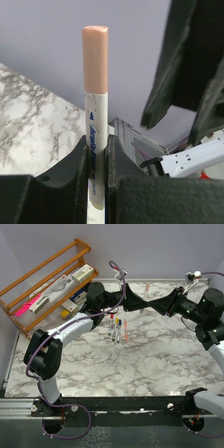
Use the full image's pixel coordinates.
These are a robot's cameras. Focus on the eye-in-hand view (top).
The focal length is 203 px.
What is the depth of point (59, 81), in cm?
69.7
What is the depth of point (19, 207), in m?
0.032
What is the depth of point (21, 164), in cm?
44.3
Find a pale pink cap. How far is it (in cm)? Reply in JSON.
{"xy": [95, 58], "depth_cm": 9.4}
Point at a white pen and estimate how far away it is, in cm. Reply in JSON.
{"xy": [98, 121], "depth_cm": 10.9}
